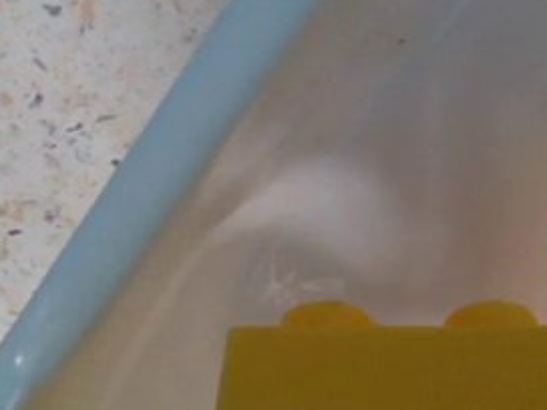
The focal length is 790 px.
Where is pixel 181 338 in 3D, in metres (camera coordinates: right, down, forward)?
(-0.016, 0.024, 0.144)

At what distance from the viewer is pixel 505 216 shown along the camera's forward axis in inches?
4.96

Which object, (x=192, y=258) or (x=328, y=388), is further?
(x=192, y=258)

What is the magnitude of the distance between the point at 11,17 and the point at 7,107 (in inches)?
0.58

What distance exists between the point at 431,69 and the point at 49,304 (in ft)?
0.261

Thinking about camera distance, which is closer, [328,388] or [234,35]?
[328,388]

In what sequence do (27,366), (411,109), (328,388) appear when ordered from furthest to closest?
(27,366)
(411,109)
(328,388)

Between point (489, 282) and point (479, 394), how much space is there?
0.063 meters

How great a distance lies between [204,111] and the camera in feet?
0.433

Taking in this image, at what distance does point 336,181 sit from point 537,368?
0.064m

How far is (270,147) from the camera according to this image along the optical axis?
13.2 centimetres

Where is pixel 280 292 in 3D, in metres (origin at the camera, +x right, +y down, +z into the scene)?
(0.002, 0.015, 0.138)

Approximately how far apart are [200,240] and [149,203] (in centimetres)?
1.0

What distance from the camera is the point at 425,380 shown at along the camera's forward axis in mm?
71

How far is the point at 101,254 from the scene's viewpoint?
0.468 feet

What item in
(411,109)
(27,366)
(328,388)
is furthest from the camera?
(27,366)

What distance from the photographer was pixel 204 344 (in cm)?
14.4

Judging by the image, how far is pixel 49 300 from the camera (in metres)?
0.147

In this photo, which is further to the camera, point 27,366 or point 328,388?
point 27,366

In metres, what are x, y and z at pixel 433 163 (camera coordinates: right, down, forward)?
(0.026, -0.007, 0.125)

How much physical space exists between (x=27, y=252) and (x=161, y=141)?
1.27 inches

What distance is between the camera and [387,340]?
0.074 meters

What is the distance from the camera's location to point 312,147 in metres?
0.130
